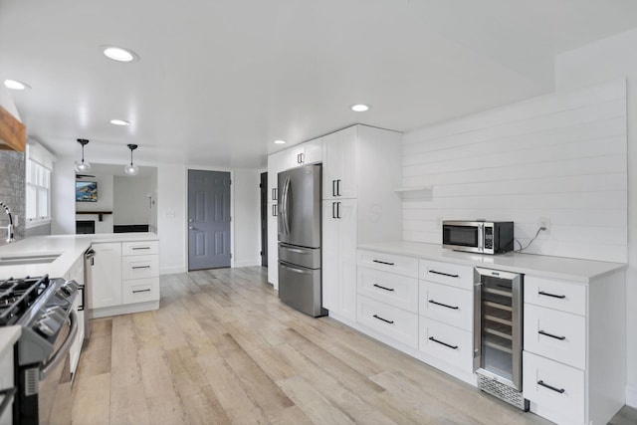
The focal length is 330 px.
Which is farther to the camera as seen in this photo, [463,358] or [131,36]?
[463,358]

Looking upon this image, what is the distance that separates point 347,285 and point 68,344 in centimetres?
246

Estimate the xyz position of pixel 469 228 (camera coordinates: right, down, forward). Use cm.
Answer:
(118, 12, 257)

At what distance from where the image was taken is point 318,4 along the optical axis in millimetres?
1387

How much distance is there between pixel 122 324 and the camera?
344cm

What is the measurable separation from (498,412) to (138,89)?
3.10 meters

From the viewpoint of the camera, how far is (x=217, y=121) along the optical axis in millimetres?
3180

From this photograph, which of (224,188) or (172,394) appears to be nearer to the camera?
(172,394)

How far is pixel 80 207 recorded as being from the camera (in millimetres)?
8102

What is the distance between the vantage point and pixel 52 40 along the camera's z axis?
163cm

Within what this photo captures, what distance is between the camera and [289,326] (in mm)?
3357

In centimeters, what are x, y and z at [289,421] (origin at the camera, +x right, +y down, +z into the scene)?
(-17, 119, 188)

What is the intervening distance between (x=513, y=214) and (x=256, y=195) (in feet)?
16.9

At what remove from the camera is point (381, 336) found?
9.83ft

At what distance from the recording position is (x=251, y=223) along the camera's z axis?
6887 mm

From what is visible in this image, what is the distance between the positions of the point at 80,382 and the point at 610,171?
12.5 ft

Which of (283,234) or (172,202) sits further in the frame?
(172,202)

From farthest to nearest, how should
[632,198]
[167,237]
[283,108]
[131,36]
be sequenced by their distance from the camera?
[167,237] → [283,108] → [632,198] → [131,36]

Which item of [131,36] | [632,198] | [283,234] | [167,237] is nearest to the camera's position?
[131,36]

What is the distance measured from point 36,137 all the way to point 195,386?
355 centimetres

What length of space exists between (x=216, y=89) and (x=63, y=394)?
75.3 inches

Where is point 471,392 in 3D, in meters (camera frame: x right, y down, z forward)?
(1.00, 1.18, 2.16)

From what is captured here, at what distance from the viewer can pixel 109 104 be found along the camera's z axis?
103 inches
